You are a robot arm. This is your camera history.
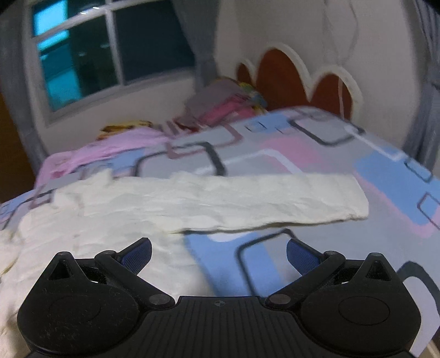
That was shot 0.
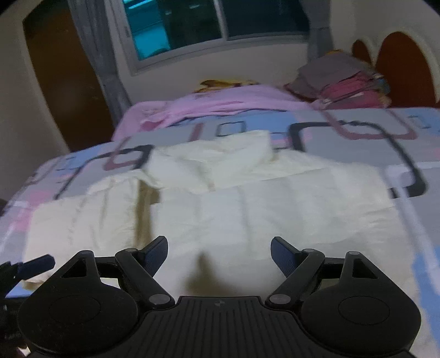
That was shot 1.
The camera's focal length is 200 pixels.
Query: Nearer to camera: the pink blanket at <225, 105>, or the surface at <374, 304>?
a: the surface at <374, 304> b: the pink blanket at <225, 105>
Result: a
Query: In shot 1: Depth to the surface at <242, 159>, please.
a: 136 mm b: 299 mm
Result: b
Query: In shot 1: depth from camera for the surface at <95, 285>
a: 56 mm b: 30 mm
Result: a
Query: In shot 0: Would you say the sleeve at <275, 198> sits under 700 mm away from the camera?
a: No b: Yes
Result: b
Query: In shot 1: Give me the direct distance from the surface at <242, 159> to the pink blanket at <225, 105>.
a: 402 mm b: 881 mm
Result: a
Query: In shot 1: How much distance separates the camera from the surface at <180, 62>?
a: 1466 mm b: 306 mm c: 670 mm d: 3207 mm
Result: a
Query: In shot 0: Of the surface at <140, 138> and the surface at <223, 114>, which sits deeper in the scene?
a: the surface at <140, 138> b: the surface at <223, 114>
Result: b
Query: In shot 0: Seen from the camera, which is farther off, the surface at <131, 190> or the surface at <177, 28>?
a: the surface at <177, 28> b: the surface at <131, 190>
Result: a
